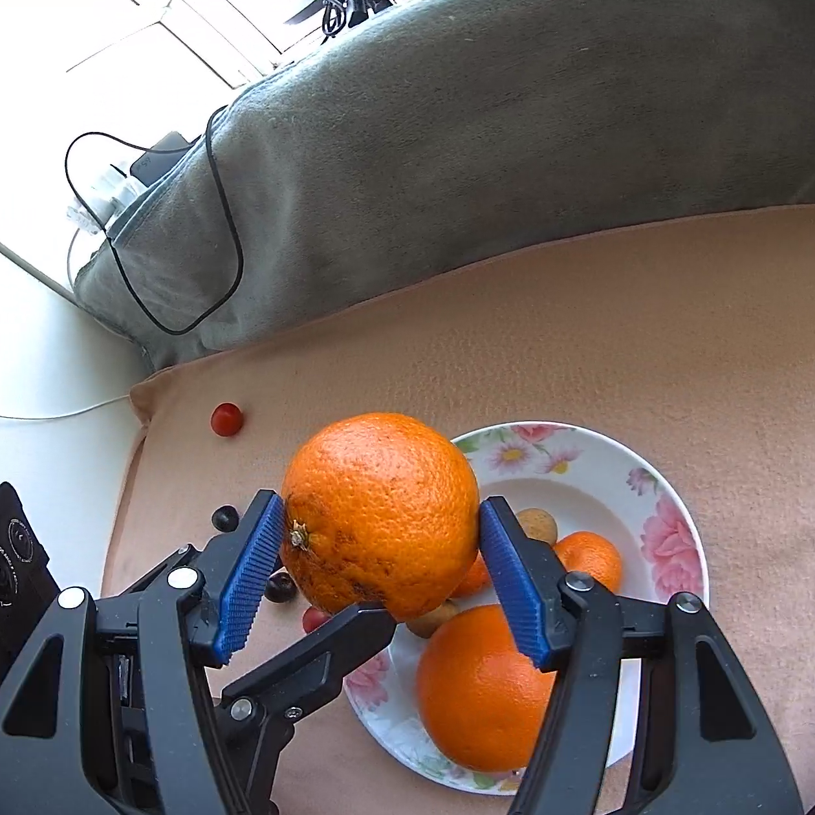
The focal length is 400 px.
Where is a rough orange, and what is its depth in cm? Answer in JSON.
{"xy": [379, 495], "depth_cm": 10.5}
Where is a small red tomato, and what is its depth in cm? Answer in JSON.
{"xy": [228, 419], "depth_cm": 35.8}
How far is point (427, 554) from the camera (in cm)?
10.1
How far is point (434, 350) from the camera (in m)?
0.27
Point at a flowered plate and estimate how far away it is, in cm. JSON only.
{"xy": [569, 471], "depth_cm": 16.8}
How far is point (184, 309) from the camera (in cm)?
36.0
